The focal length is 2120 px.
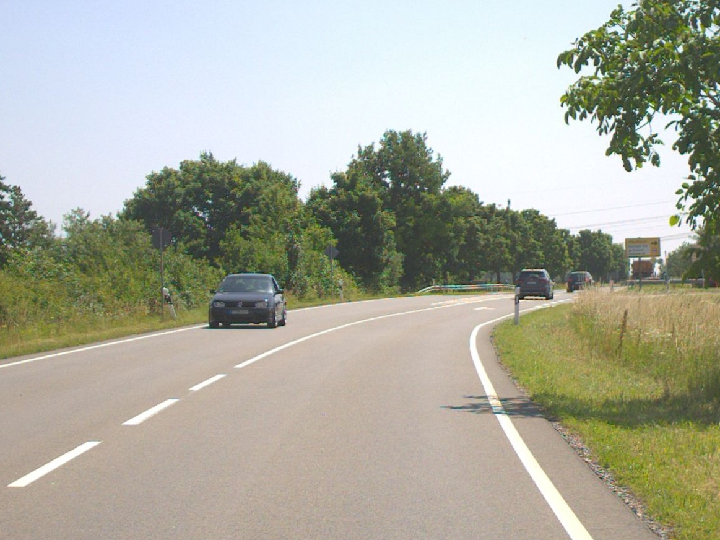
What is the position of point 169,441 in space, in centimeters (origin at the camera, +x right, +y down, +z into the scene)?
(-166, 148, 1850)

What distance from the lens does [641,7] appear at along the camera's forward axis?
25.2 metres

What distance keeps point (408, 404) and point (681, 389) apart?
4.64 meters

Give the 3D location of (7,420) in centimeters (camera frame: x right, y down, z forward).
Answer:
(-342, 145, 2059)

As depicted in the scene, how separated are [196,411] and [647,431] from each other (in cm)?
478

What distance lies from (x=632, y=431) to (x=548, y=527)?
7854 millimetres

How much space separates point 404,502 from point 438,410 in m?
8.67

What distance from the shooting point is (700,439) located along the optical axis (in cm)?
1909

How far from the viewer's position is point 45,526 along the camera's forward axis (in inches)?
488

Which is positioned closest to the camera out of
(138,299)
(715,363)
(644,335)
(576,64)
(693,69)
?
(693,69)

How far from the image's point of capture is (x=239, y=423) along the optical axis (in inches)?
798

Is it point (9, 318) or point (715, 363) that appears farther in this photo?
point (9, 318)

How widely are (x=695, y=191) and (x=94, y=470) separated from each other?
11729mm

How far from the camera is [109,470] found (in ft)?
51.6

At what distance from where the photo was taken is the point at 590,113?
2407cm

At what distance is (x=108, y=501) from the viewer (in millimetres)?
13704

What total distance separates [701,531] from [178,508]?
3.31 meters

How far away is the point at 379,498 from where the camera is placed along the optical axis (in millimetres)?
13979

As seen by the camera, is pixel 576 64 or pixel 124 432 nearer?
pixel 124 432

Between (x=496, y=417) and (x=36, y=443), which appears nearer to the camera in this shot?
(x=36, y=443)

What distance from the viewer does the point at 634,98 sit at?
78.2ft

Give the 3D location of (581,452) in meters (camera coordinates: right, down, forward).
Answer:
(1.84, 1.51, 17.58)

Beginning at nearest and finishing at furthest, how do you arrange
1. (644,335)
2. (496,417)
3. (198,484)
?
(198,484)
(496,417)
(644,335)
